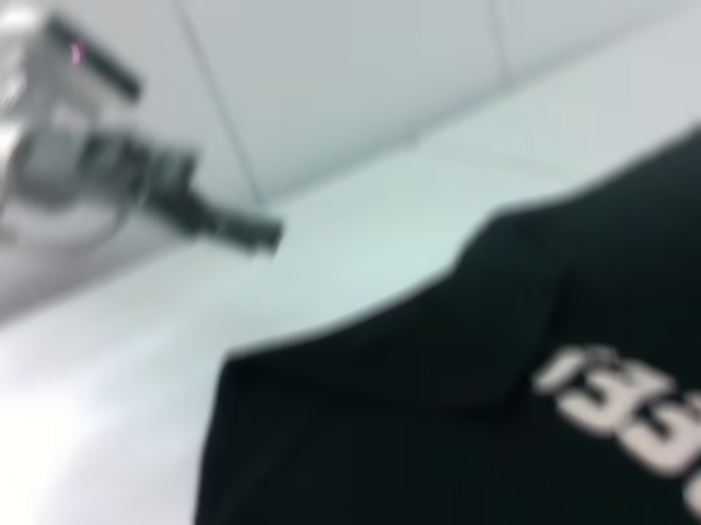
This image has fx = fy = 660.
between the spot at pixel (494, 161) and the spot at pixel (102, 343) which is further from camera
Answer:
the spot at pixel (494, 161)
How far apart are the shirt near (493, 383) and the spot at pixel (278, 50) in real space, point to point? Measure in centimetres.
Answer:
53.7 cm
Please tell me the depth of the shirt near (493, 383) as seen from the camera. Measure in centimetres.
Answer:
38.1 cm
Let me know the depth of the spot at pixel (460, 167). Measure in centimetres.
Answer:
72.5 cm
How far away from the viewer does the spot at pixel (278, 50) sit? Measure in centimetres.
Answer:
77.9 cm
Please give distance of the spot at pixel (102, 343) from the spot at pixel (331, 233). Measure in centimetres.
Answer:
23.4 cm
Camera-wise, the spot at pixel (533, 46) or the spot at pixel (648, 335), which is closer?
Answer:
the spot at pixel (648, 335)
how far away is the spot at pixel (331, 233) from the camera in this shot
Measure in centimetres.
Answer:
66.1 cm
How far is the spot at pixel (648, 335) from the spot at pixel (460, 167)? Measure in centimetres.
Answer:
37.2 cm
